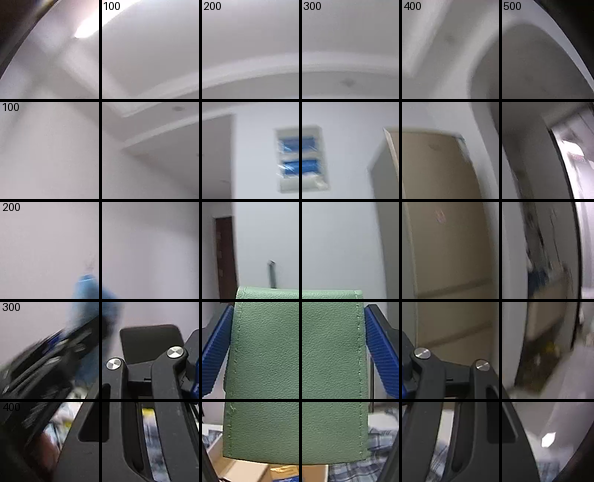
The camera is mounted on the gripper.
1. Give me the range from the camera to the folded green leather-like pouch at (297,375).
9 cm.
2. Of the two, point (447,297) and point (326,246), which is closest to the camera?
Point (447,297).
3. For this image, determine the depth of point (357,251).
141 cm.
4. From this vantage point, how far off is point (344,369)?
9 cm.
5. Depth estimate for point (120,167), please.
166 cm.
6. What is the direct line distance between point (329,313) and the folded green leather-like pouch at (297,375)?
3 cm.
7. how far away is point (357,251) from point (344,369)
136 cm.
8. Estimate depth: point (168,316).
239 cm.
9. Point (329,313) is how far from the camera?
11 cm.
